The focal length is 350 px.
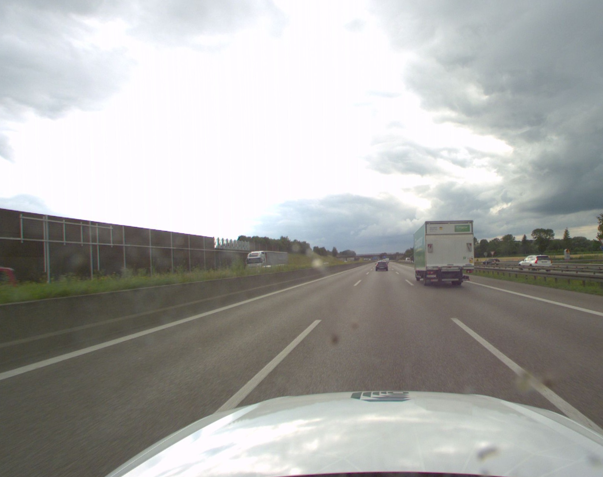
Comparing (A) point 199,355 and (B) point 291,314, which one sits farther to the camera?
(B) point 291,314

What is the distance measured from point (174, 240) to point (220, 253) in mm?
15713

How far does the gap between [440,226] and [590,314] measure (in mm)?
8982

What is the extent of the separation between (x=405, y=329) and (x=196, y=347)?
4140 mm

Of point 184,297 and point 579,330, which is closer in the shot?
point 579,330

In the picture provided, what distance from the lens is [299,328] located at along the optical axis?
26.4 feet

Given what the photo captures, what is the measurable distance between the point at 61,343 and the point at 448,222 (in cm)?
1478

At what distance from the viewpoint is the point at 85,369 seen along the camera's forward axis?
232 inches

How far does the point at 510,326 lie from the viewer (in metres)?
6.93

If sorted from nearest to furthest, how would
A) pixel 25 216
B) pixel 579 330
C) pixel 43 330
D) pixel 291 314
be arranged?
pixel 579 330 → pixel 43 330 → pixel 291 314 → pixel 25 216

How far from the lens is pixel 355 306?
11345mm

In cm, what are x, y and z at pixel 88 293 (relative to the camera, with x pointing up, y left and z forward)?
(-119, 440, 870)

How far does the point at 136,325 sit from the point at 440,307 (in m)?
8.19

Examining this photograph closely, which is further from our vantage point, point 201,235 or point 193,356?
point 201,235

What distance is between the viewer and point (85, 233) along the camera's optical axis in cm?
4417

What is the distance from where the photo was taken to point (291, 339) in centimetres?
707

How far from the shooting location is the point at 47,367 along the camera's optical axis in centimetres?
608

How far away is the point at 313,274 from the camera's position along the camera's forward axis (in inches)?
1244

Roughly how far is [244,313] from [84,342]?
13.4 feet

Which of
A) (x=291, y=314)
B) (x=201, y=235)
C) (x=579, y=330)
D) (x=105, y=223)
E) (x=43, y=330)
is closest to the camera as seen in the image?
(x=579, y=330)

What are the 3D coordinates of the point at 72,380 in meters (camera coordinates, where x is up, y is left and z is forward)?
(-1.87, 2.92, 5.34)

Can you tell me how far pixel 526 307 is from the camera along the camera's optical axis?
9242 millimetres

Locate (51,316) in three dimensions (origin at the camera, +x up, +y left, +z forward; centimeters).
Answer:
(-144, 442, 755)
